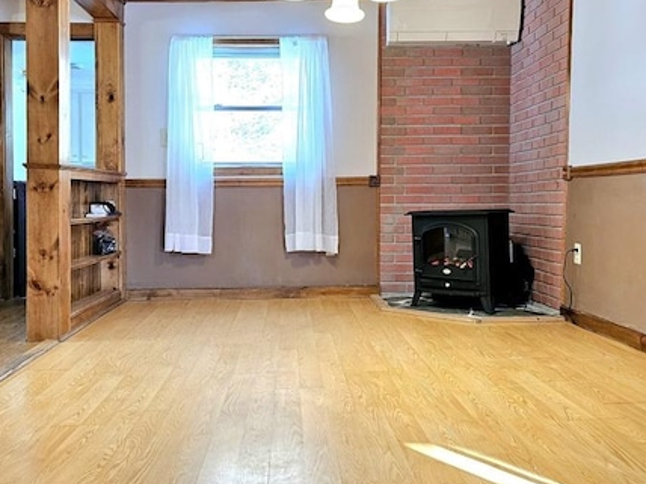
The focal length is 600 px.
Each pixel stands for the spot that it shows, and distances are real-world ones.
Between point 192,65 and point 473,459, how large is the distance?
3596mm

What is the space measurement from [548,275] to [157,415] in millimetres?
2872

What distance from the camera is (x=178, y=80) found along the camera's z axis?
4.43 metres

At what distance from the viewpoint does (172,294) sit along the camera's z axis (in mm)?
4615

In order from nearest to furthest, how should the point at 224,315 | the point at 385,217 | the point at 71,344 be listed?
the point at 71,344, the point at 224,315, the point at 385,217

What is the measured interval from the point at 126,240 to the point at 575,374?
10.8ft

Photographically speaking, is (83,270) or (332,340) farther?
(83,270)

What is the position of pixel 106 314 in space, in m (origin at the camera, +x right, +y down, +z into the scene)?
(-1.47, 0.49, 4.00)

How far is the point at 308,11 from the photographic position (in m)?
4.56

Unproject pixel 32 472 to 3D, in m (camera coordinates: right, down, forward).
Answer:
(-0.80, 0.63, 1.62)

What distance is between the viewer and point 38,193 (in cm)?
317

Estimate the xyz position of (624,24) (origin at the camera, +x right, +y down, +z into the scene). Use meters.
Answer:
(1.56, -1.13, 3.17)

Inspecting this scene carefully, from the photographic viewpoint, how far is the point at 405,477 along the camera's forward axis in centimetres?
164

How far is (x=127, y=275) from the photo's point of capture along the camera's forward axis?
15.1 feet

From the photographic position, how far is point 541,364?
9.20 ft

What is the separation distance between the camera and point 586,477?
166 cm

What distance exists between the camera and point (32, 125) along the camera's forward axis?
10.5 ft

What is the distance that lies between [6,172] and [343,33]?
2854 millimetres

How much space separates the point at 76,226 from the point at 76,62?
3.17 meters

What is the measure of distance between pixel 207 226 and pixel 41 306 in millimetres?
1556

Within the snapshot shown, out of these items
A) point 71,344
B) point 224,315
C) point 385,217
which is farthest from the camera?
point 385,217

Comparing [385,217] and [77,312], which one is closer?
[77,312]
